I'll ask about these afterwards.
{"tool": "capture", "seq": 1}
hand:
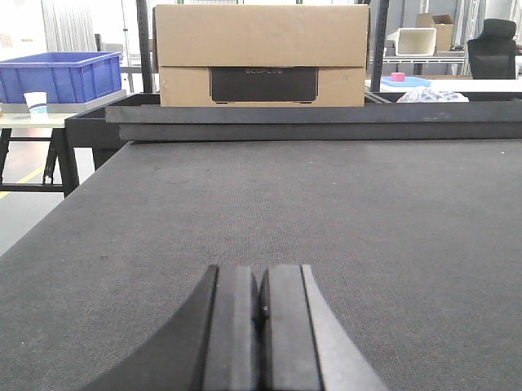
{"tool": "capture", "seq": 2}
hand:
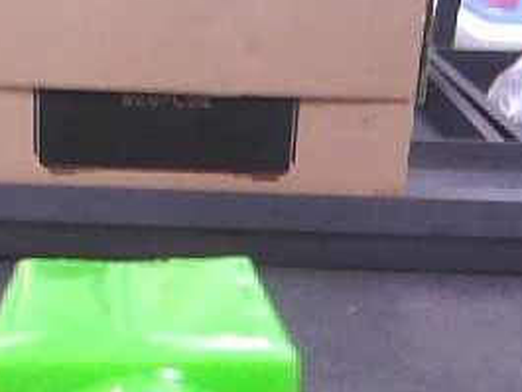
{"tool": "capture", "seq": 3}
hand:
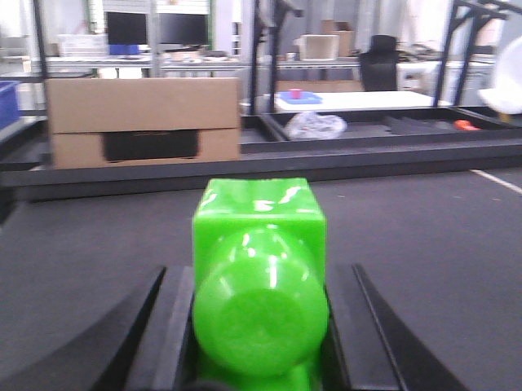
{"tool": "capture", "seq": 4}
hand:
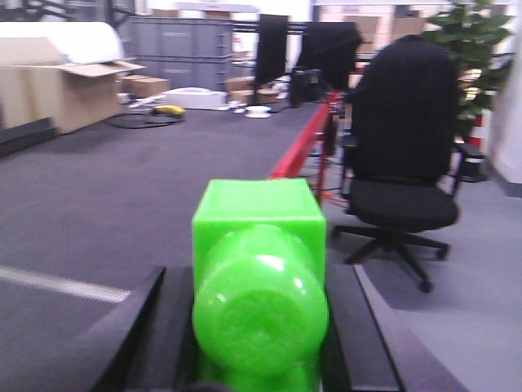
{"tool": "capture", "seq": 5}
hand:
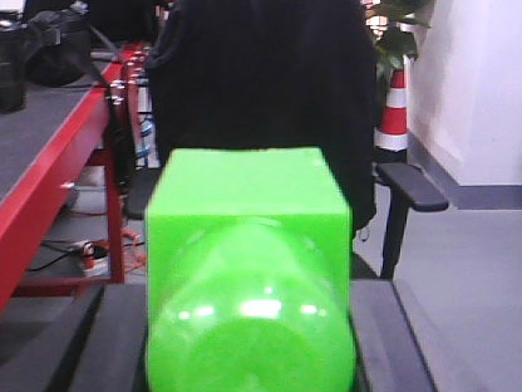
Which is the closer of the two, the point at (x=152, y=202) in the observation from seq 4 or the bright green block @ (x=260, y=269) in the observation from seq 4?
Between the point at (x=152, y=202) in the observation from seq 4 and the bright green block @ (x=260, y=269) in the observation from seq 4, the lens is nearest to the bright green block @ (x=260, y=269) in the observation from seq 4.
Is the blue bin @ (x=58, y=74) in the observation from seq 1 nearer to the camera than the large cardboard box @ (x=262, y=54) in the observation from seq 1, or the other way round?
Depth-wise, of the large cardboard box @ (x=262, y=54) in the observation from seq 1 and the blue bin @ (x=58, y=74) in the observation from seq 1, the nearer is the large cardboard box.
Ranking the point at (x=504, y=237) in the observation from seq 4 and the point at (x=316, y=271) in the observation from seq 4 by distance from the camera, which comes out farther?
As for the point at (x=504, y=237) in the observation from seq 4 and the point at (x=316, y=271) in the observation from seq 4, the farther away is the point at (x=504, y=237) in the observation from seq 4.
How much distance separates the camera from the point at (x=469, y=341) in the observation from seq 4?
Looking through the camera, the point at (x=469, y=341) in the observation from seq 4 is about 159.9 cm away.
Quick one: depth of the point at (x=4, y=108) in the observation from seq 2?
As far as I can tell, the point at (x=4, y=108) in the observation from seq 2 is 86.1 cm from the camera.
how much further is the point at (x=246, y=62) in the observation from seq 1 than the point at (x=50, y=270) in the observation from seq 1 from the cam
Relative to the point at (x=50, y=270) in the observation from seq 1, the point at (x=246, y=62) in the observation from seq 1 is further back by 45.4 cm.
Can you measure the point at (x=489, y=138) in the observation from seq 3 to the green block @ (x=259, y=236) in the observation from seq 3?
The distance from the point at (x=489, y=138) in the observation from seq 3 to the green block @ (x=259, y=236) in the observation from seq 3 is 173.0 cm.
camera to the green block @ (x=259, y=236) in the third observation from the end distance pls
The range from the camera to the green block @ (x=259, y=236) in the third observation from the end is 9.7 cm.
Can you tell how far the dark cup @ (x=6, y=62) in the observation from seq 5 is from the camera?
The distance between the camera and the dark cup @ (x=6, y=62) in the observation from seq 5 comes out to 124.3 cm.
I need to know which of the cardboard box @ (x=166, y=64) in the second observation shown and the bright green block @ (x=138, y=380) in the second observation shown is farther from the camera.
When the cardboard box @ (x=166, y=64) in the second observation shown and the bright green block @ (x=138, y=380) in the second observation shown are compared by camera distance, the farther is the cardboard box.
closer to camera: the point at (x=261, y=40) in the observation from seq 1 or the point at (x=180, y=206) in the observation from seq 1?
Comparing the point at (x=261, y=40) in the observation from seq 1 with the point at (x=180, y=206) in the observation from seq 1, the nearer to the camera is the point at (x=180, y=206) in the observation from seq 1.
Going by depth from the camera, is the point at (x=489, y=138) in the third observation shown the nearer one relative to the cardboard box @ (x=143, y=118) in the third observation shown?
No.
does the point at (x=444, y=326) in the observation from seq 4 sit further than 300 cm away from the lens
No.
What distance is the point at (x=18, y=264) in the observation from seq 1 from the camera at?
The point at (x=18, y=264) in the observation from seq 1 has a depth from the camera of 44.0 cm.
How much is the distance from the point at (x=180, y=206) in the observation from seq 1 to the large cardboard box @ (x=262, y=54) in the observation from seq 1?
As the crow flies, the point at (x=180, y=206) in the observation from seq 1 to the large cardboard box @ (x=262, y=54) in the observation from seq 1 is 44.8 cm.
